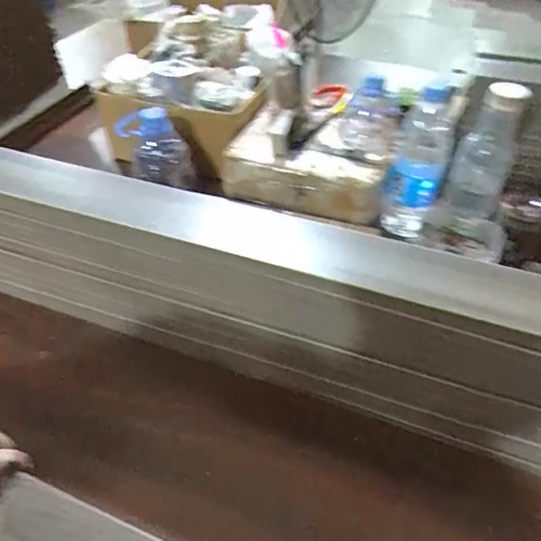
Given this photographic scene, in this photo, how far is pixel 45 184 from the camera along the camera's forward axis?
1.428 ft

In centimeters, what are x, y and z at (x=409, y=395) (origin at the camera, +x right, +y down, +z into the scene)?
(12.6, 11.3, 41.8)

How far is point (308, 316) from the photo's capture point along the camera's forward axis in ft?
1.304

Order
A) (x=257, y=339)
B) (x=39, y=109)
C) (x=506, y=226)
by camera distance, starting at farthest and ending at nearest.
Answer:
(x=39, y=109) > (x=506, y=226) > (x=257, y=339)

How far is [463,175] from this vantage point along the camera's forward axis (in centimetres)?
61.6

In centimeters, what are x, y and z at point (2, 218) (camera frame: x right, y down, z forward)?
(-26.6, -5.2, 45.6)

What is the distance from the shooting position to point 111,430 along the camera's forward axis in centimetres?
47.4

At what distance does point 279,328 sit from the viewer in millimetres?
422

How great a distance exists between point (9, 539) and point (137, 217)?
0.929 feet

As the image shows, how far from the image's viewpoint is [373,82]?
2.093 feet

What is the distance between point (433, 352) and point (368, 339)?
54 millimetres

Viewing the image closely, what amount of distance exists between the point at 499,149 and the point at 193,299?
1.420 ft

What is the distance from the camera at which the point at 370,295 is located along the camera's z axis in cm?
34.2

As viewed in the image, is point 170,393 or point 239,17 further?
point 239,17

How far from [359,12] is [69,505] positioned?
1565mm

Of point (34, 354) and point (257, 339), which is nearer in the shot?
point (257, 339)

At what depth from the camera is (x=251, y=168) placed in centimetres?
63.4

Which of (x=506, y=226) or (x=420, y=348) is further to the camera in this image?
(x=506, y=226)

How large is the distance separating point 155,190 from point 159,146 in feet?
0.866

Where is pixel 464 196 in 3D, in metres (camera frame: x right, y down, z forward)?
(0.267, -0.102, 0.630)

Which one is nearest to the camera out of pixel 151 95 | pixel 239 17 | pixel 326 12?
pixel 151 95

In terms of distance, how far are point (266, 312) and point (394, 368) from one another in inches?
4.85

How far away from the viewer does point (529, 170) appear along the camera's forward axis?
25.61 inches
